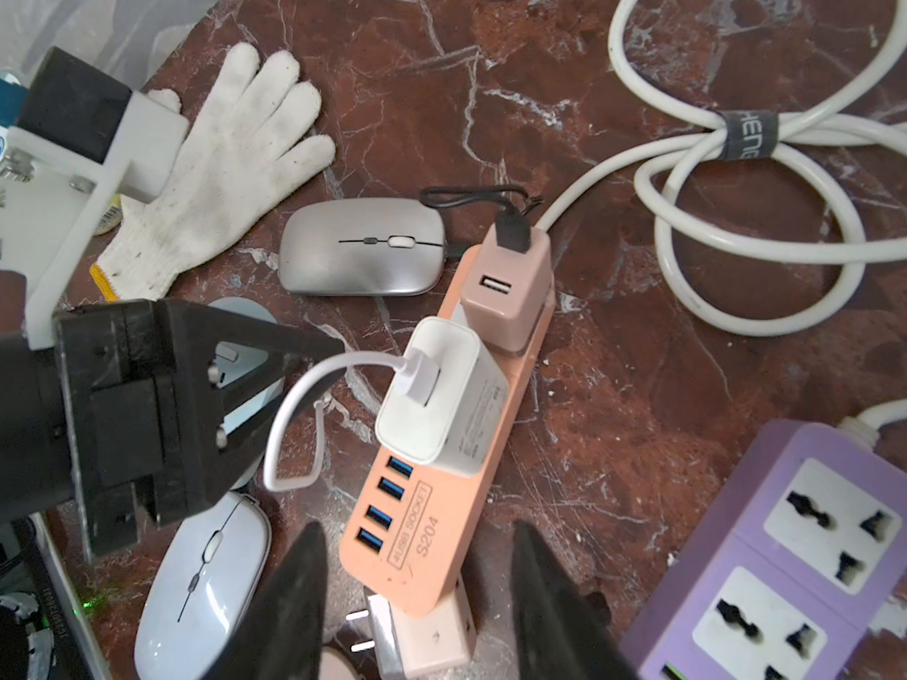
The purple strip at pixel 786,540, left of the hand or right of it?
right
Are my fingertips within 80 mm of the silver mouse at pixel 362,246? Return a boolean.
false
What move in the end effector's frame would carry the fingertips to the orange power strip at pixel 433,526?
right 7 mm, down 87 mm, forward 69 mm
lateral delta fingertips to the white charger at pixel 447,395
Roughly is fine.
right 10 mm
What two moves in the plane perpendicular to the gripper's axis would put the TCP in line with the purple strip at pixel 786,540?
right 146 mm, down 75 mm
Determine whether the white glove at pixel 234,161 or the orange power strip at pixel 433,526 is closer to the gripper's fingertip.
the orange power strip
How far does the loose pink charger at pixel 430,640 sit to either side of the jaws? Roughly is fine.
right 6 mm
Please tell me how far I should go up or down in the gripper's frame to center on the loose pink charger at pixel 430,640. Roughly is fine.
down 141 mm
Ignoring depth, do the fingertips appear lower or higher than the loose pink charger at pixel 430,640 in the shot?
higher
